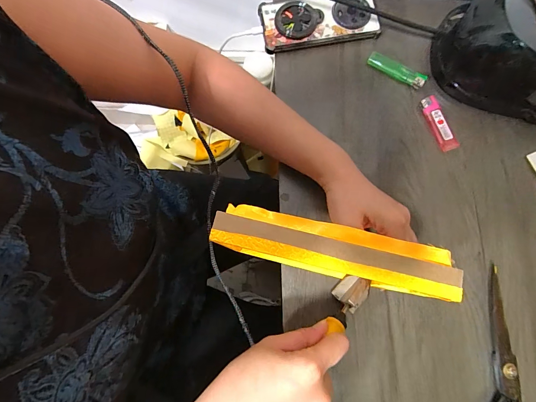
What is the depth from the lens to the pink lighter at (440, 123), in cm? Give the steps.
Edge pixels: (425, 97), (451, 150)
Actual size across the view ≈ 7.7 cm
Apparent size = √((451 − 425)² + (150 − 97)²) = 59 px
Focal length ≈ 300 px
Distance from the camera = focal length × actual size ÷ apparent size = 300 × 7.7 ÷ 59 = 39.2 cm
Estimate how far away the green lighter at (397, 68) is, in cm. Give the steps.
Edge pixels: (368, 57), (424, 84)
Actual size across the view ≈ 8.6 cm
Apparent size = √((424 − 368)² + (84 − 57)²) = 62 px
Distance from the camera = focal length × actual size ÷ apparent size = 300 × 8.6 ÷ 62 = 41.6 cm
